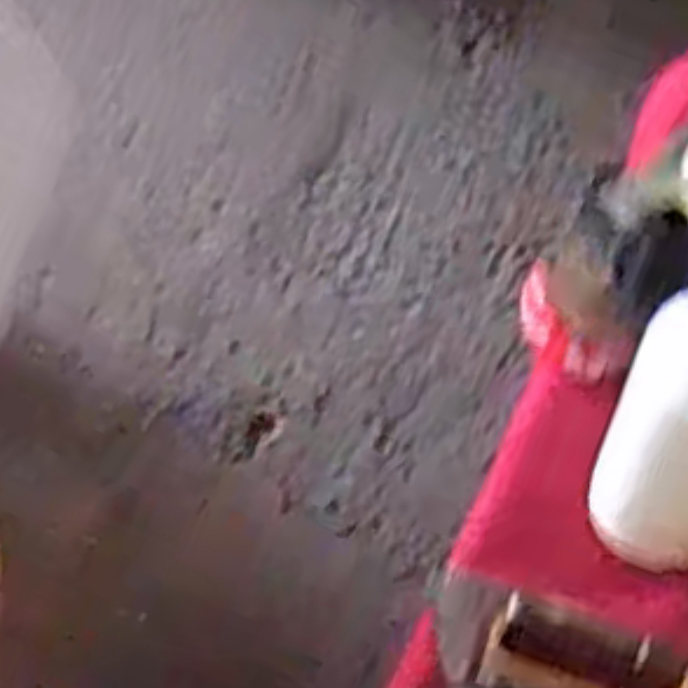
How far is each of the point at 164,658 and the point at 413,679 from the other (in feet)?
0.477

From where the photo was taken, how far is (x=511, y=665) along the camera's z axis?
63.4cm

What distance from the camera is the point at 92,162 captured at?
5.642 feet

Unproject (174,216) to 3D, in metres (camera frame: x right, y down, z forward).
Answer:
(-0.205, -0.153, 1.718)

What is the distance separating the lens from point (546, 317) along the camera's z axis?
727 mm

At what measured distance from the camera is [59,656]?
2.328 feet

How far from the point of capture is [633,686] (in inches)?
24.52

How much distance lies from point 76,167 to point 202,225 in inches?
6.75

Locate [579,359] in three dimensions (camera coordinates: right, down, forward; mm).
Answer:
(124, 8, 731)

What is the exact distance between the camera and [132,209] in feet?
5.610

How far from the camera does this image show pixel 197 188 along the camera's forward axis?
1754 mm

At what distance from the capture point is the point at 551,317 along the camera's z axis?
727mm

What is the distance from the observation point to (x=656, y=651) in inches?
24.69

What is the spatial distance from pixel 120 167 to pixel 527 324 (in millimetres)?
1125

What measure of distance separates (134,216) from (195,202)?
0.250ft

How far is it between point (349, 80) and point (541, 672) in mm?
1178

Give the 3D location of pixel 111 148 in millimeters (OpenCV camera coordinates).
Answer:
(-288, -240, 1774)
